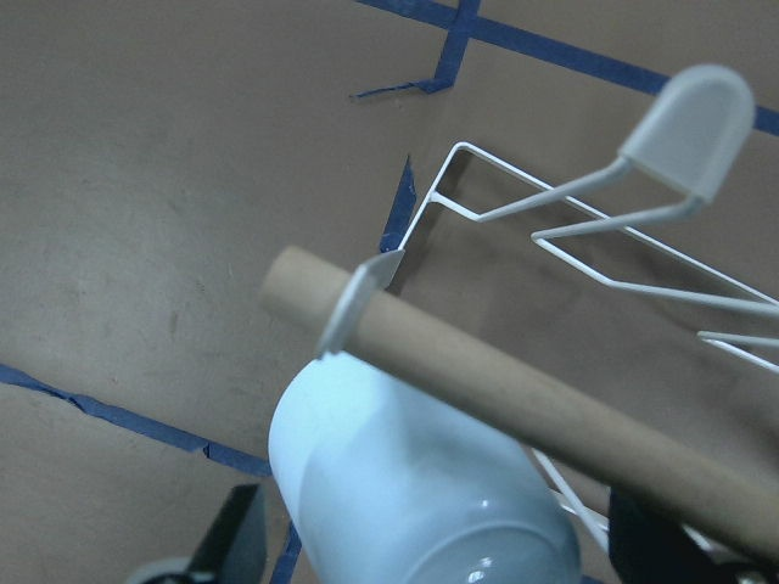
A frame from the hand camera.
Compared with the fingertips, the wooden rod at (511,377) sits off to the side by 0.4 in right.
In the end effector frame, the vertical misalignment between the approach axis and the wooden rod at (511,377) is 1.8 in up.
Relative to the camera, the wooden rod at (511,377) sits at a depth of 4.3 in.
